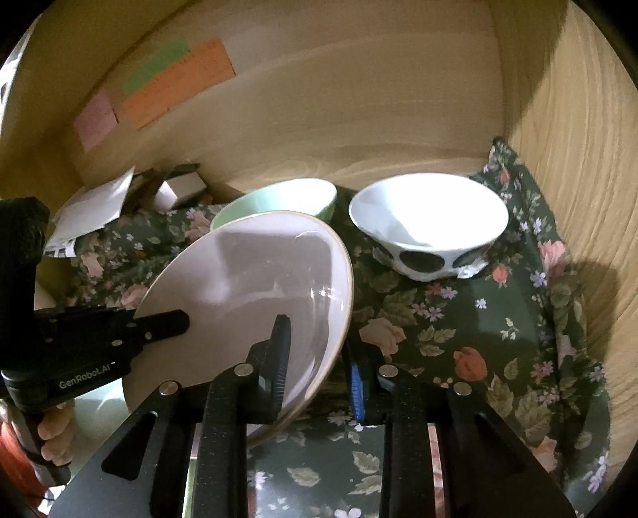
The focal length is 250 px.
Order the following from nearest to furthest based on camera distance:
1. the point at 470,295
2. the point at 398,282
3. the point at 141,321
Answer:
the point at 141,321, the point at 470,295, the point at 398,282

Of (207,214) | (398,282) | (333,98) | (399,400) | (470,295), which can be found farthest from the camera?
(207,214)

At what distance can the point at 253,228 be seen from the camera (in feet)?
0.556

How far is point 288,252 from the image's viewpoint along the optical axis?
0.161m

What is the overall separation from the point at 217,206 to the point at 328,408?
27.8cm

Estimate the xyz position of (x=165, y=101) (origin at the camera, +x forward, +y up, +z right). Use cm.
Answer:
(24.9, 23.2, -21.0)

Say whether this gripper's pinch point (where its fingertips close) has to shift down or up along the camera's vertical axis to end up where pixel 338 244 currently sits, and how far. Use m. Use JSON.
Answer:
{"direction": "up", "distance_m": 0.046}

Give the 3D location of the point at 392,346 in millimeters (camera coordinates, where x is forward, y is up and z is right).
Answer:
(162, -58, 57)

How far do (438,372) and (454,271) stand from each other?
7.6 cm

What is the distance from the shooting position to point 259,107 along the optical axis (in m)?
0.255

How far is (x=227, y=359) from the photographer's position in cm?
15.3

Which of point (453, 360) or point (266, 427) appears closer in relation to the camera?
point (266, 427)

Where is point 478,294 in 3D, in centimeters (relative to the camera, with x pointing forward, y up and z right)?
(16.5, -2.4, 13.4)

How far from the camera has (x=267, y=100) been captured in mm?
248

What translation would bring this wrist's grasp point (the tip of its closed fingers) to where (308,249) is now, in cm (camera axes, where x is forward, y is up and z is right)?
(1.9, 4.5, -0.4)

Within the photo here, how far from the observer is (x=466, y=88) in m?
0.184

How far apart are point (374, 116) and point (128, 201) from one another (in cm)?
34.9

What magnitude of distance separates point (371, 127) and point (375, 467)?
318 mm

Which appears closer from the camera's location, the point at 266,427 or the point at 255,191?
the point at 266,427

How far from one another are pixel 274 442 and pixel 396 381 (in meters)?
0.105

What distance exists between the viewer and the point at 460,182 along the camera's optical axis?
0.213m

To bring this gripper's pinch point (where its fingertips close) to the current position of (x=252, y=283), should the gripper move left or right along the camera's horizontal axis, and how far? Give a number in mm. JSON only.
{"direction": "left", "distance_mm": 45}

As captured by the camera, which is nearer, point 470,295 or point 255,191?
point 470,295

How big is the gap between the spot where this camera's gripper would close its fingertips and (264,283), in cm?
6.2

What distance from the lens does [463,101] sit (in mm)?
198

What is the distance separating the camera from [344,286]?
0.341 ft

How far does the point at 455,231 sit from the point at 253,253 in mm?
197
